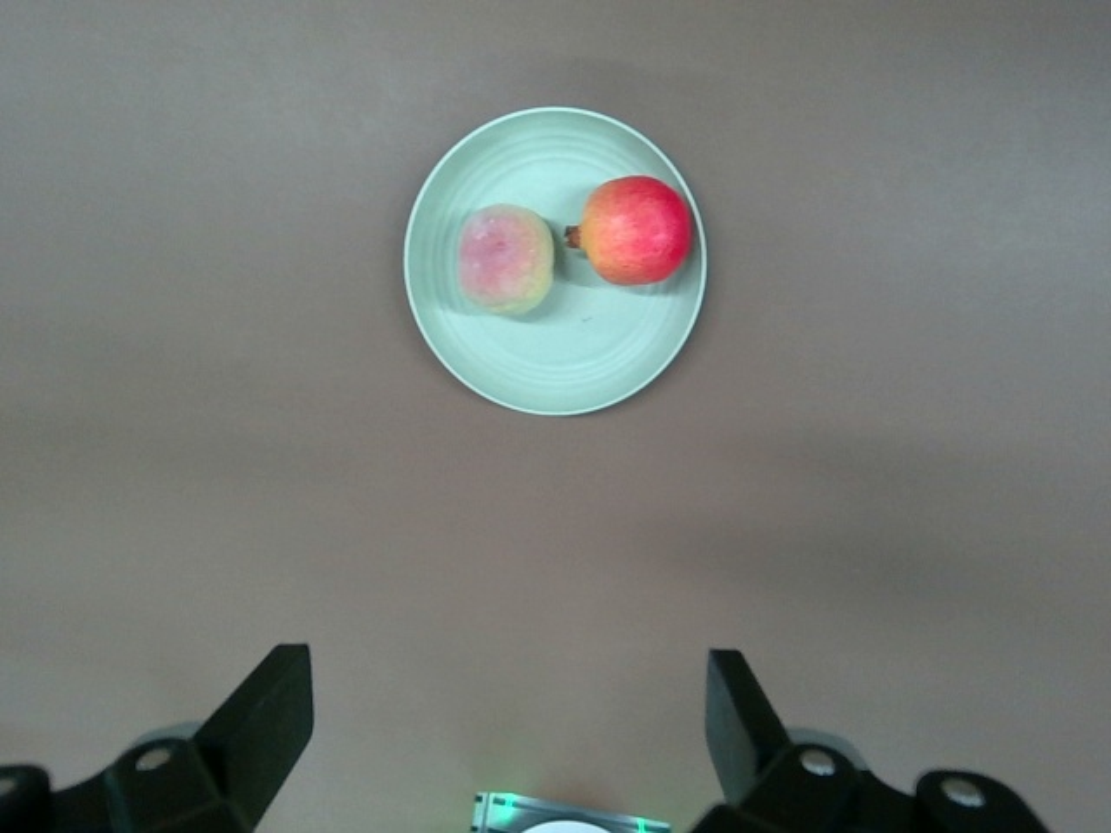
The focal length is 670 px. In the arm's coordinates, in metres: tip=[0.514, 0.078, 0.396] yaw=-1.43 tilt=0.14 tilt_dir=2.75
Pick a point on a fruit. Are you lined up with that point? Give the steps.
Fruit: pixel (634, 226)
Spot straight below the gripper: (574, 382)
Offset right in the picture ≈ 0.045 m
Offset up in the picture ≈ 0.117 m
Picture right, in the arm's axes = (cos(yaw), sin(yaw)) = (cos(-1.43), sin(-1.43)) = (0.140, -0.990)
Picture up, in the arm's axes = (-sin(yaw), cos(yaw)) = (0.990, 0.140)
Move = offset right × picture right + offset up × picture up = 0.045 × (0.140, -0.990) + 0.117 × (0.990, 0.140) = (0.122, -0.028) m
New position = tip + move = (0.514, 0.078) + (0.122, -0.028) = (0.636, 0.050) m
Length of the move = √(0.122² + (-0.028)²) = 0.125 m
Lined up (within 0.02 m)? 0.125 ≥ 0.02, so no
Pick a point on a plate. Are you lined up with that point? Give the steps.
Plate: pixel (599, 339)
Spot straight below the gripper: (574, 382)
Offset right in the picture ≈ 0.021 m
Offset up in the picture ≈ 0.033 m
Picture right, in the arm's axes = (cos(yaw), sin(yaw)) = (cos(-1.43), sin(-1.43)) = (0.140, -0.990)
Picture up, in the arm's axes = (-sin(yaw), cos(yaw)) = (0.990, 0.140)
Move = offset right × picture right + offset up × picture up = 0.021 × (0.140, -0.990) + 0.033 × (0.990, 0.140) = (0.036, -0.016) m
New position = tip + move = (0.514, 0.078) + (0.036, -0.016) = (0.550, 0.062) m
Length of the move = √(0.036² + (-0.016)²) = 0.039 m
Lined up (within 0.02 m)? 0.039 ≥ 0.02, so no
